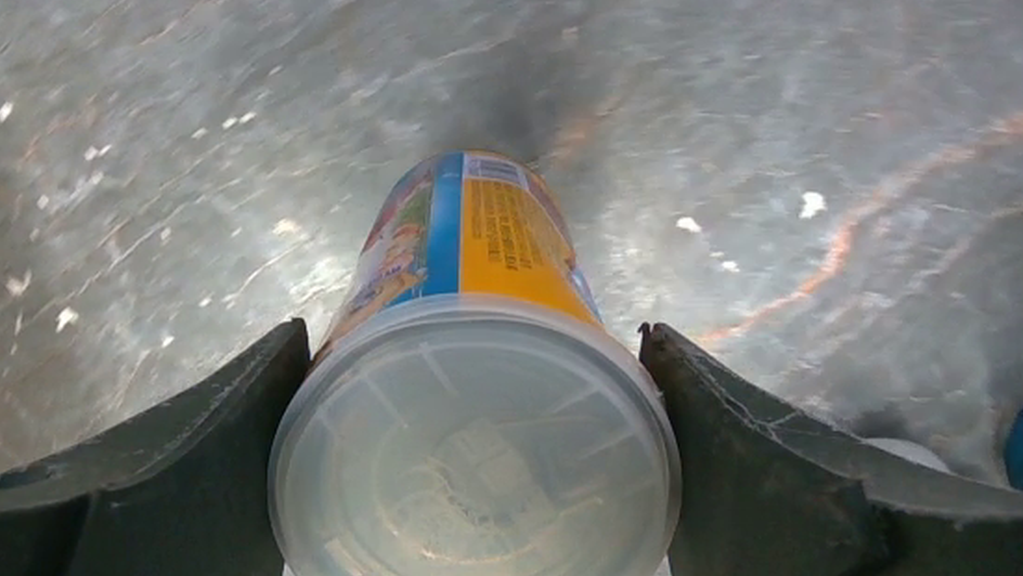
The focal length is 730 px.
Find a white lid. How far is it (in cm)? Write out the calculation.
Pixel: (476, 472)
Endpoints: (287, 418), (665, 544)
Size in the image = √((665 - 287)² + (544 - 418)²) = 398 px
Actual size ≈ 5.9 cm
Depth = focal length · actual size / size in the image = 730 · 5.9 / 398 = 10.8 cm
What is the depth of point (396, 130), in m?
0.282
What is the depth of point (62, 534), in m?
0.062
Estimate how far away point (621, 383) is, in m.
0.101
